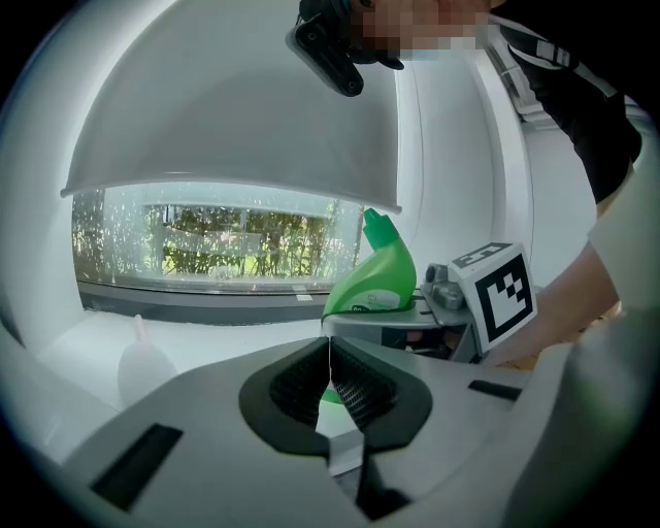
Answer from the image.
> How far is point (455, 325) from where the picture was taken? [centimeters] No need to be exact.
Point (455, 325) is at a depth of 9cm.
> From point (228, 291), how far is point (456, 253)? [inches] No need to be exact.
Point (228, 291) and point (456, 253) sit about 22in from each other.
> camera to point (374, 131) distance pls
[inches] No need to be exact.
Point (374, 131) appears at a camera distance of 11in.
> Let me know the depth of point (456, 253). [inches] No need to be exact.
Looking through the camera, point (456, 253) is about 10in away.
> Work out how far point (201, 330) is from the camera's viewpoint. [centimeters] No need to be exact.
Point (201, 330) appears at a camera distance of 28cm.
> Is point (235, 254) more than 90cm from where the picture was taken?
no
